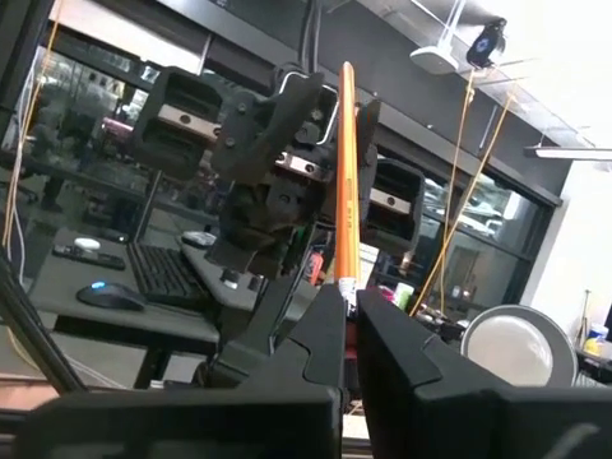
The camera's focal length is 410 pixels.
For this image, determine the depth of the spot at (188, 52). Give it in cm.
333.5 centimetres
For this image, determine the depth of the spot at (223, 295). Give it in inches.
34.5 inches
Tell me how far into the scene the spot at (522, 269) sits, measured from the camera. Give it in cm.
483.7 centimetres
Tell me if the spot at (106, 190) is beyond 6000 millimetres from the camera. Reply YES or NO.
NO
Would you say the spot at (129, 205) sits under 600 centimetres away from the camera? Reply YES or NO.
YES
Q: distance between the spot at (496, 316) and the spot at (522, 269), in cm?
494.6 centimetres
